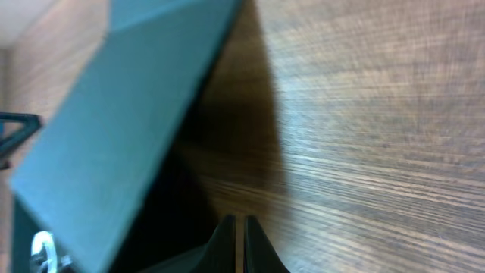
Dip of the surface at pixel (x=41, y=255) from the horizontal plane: 6 deg
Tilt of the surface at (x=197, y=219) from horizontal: 0 deg
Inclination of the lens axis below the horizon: 52 deg
